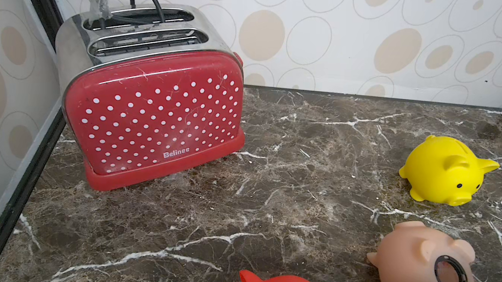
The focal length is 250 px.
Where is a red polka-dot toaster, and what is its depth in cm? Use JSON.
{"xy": [150, 77], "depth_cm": 30.7}
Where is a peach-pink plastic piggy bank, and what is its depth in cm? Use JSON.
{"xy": [423, 262], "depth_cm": 30.3}
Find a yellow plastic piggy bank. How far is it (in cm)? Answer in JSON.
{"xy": [443, 170], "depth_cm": 42.1}
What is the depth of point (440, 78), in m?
0.671
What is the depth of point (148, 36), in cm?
34.2
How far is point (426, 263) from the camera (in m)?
0.301
